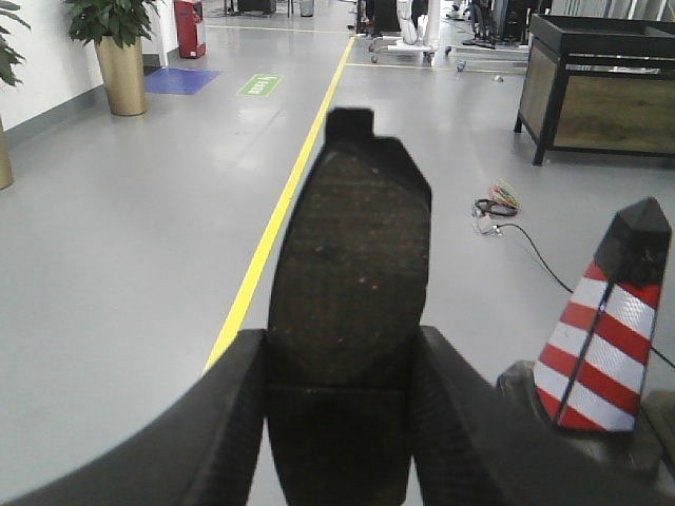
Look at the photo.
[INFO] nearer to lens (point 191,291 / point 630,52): point 191,291
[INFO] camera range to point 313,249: 0.12 meters
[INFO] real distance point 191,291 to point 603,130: 2.39 meters
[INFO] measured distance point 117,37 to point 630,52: 2.97 meters
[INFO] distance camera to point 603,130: 2.92 meters
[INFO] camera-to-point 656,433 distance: 1.33 meters
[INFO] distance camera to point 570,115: 2.89 meters
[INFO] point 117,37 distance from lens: 3.32 meters
